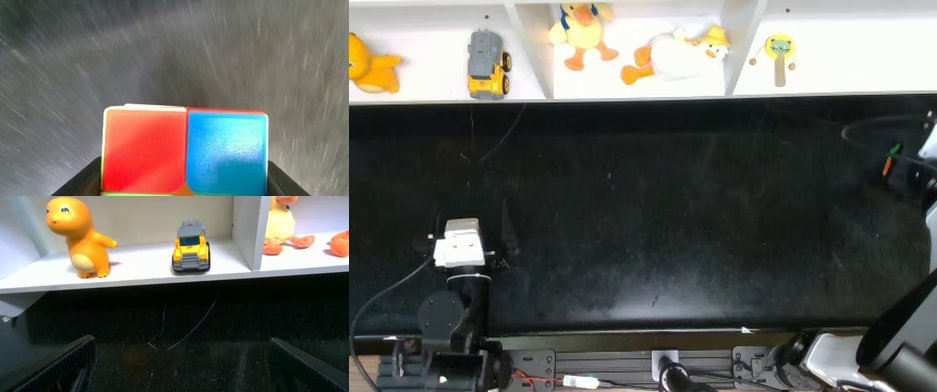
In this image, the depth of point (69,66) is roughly 18.2 cm.
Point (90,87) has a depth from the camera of 18.0 cm.
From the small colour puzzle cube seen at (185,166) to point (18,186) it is 13.5 cm.
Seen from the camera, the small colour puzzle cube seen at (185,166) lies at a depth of 8.5 cm.
